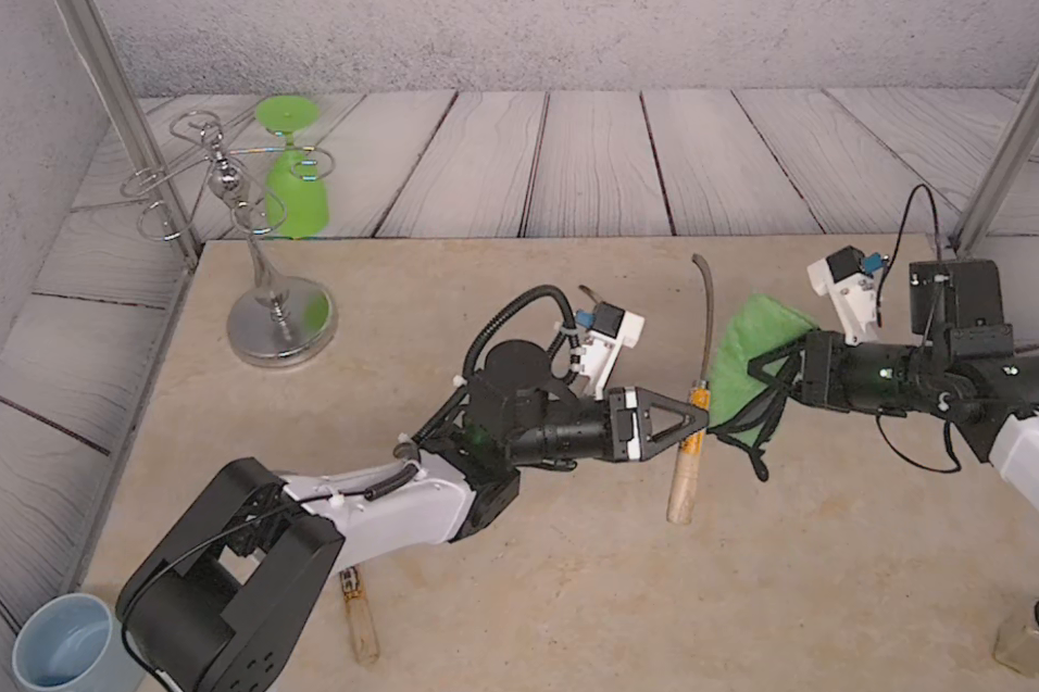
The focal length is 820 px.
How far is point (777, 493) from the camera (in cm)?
96.8
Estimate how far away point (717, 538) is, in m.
0.940
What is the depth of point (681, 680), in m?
0.837
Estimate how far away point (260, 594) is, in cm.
47.2
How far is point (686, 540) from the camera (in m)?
0.932
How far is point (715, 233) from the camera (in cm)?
127.1
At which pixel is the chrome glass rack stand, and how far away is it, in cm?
(287, 324), 113.5 cm
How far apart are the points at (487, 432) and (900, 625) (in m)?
0.519
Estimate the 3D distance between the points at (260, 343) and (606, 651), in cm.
60.5
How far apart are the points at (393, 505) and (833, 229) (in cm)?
92.9
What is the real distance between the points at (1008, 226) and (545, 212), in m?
0.672
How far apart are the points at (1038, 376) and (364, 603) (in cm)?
67.0
